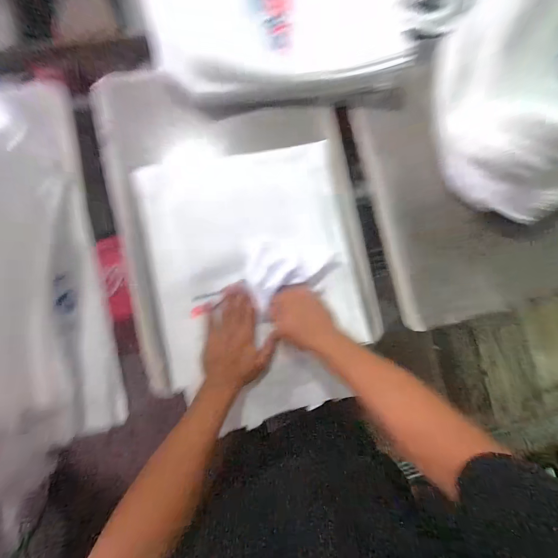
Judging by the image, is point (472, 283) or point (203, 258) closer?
point (203, 258)

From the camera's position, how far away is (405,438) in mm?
305

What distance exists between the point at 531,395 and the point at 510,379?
0.129 m

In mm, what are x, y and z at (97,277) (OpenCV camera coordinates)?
(-301, -2, 479)

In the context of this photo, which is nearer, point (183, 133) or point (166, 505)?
point (166, 505)

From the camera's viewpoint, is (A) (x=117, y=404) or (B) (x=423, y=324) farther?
(B) (x=423, y=324)

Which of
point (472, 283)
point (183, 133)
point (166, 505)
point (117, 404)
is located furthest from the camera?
point (472, 283)

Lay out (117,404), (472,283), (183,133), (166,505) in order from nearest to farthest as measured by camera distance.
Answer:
(166,505) → (117,404) → (183,133) → (472,283)

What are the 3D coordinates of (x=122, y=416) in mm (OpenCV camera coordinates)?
(-244, 214, 452)

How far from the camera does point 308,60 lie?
1.681 ft

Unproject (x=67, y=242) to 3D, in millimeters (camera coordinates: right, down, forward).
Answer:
(-327, -56, 447)

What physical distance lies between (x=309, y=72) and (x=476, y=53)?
0.856 feet

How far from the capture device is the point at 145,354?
0.479 m

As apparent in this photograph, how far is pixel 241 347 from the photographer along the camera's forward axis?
452 millimetres

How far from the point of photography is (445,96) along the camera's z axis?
49.7 centimetres

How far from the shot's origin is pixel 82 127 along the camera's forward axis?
49.8 centimetres

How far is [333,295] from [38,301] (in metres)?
0.441

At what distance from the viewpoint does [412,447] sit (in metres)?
0.297

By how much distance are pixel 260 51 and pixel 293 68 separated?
0.065 m

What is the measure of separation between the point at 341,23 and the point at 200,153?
337 millimetres

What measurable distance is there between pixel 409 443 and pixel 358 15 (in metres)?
0.667

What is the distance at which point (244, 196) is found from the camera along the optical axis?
51.5 cm

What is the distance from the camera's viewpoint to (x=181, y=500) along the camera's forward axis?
327 mm
